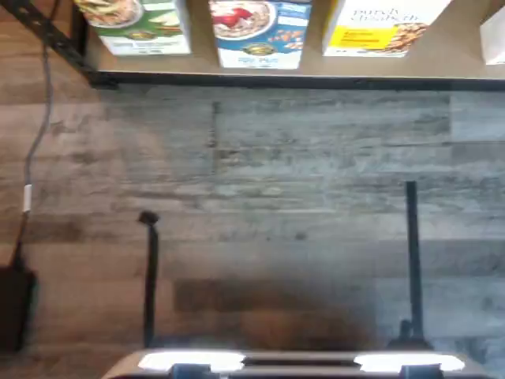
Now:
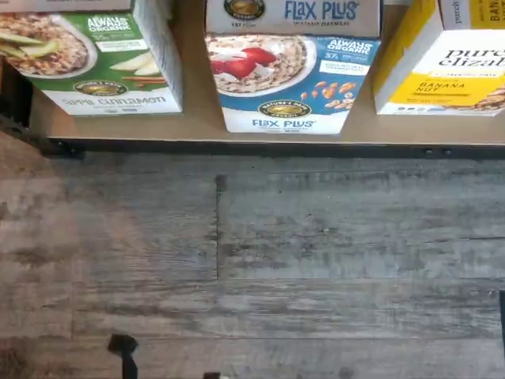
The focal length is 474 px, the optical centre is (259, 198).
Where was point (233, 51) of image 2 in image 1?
[226, 10]
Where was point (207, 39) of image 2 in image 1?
[210, 2]
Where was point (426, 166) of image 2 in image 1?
[360, 96]
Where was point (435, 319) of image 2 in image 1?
[361, 200]
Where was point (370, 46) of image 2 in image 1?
[306, 7]
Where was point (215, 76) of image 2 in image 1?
[215, 26]
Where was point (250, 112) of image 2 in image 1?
[236, 51]
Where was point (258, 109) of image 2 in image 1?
[242, 49]
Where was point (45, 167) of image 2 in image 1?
[90, 95]
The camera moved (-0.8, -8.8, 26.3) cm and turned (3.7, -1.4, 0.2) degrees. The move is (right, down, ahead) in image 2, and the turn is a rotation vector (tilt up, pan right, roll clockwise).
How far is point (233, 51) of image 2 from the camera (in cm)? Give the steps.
In image 1: (226, 10)
Lens distortion: small
Without the rotation = (226, 10) rotated by (-3.7, 1.4, -0.2) degrees = (238, 45)
Parallax in y = 45 - 51 = -6 px, too small to triangulate
Depth ~ 35.6 cm
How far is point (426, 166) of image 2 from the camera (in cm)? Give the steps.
In image 1: (360, 96)
Lens distortion: small
Without the rotation = (360, 96) rotated by (-3.7, 1.4, -0.2) degrees = (371, 127)
Parallax in x = 371 - 426 = -55 px
Pixels from centre = 371 - 259 = 112 px
Depth = (focal length * move right - pixels from centre * move ahead) / parallax = (474 * (-0.8) - 112 * 26.3) / (-55) = (-379.2 - 2945.6) / (-55) = -3324.8 / (-55) = 60.5 cm
